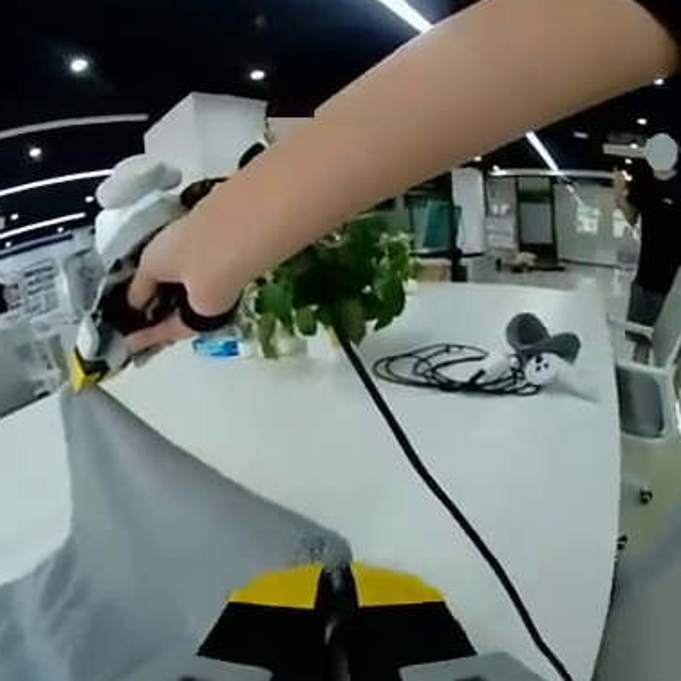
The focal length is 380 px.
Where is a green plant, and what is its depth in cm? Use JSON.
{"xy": [347, 280], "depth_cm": 67.5}
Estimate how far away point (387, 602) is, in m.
0.083
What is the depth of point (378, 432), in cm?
52.4
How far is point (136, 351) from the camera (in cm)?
24.9
